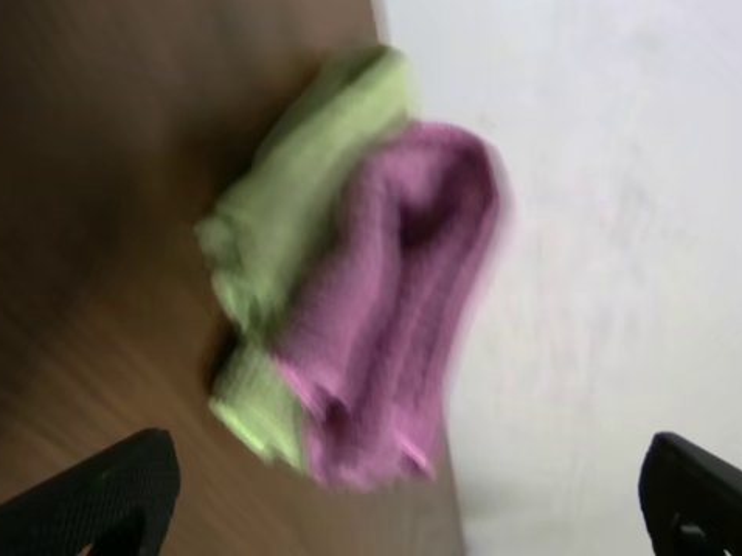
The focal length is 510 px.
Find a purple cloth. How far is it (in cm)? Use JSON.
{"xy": [364, 345], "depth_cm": 18.4}
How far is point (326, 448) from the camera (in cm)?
20.8
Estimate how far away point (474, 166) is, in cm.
22.0
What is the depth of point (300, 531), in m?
0.286
